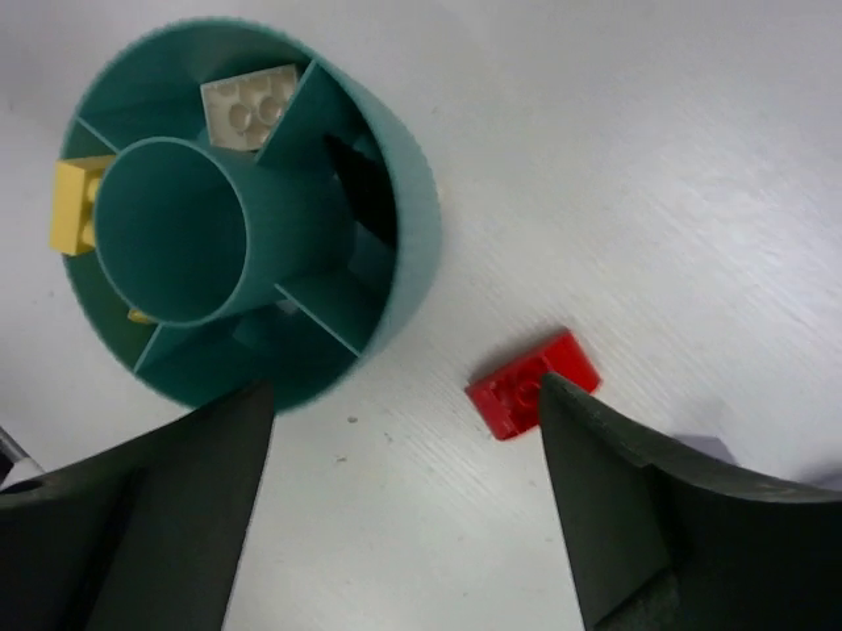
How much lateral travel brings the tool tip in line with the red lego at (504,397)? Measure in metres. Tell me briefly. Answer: Should be 0.045 m to the right.
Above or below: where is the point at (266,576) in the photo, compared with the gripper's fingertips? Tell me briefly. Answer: The point at (266,576) appears below the gripper's fingertips in the photo.
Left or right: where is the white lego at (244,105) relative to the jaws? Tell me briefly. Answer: Going by the photo, left.
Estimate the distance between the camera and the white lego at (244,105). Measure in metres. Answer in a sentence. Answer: It's about 0.226 m away.
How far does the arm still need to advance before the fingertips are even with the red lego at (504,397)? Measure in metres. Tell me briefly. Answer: 0.054 m more.
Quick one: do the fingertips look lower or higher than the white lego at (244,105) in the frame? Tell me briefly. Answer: In the frame, the fingertips appear lower than the white lego at (244,105).
